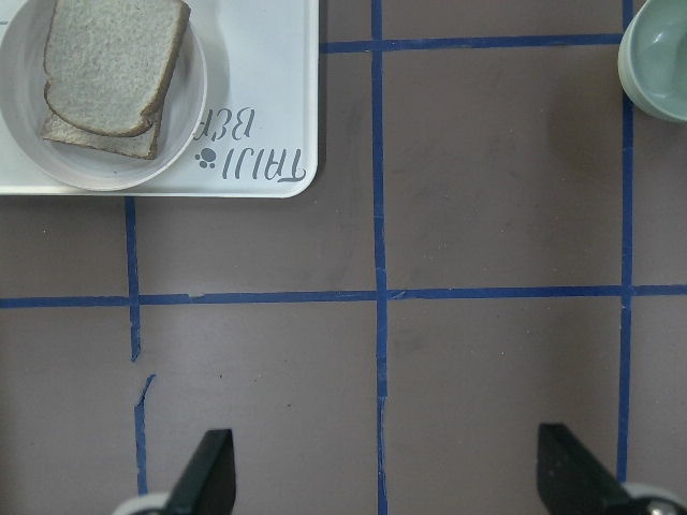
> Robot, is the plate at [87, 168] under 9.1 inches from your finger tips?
no
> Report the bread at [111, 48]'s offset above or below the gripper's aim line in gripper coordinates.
The TCP, moving up or down in the gripper frame to center on the bread at [111, 48], needs to go 209 millimetres up.
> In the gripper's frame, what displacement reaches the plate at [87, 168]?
Move the gripper 266 millimetres to the left, 108 millimetres up and 342 millimetres forward.
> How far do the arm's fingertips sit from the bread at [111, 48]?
It's 425 millimetres.
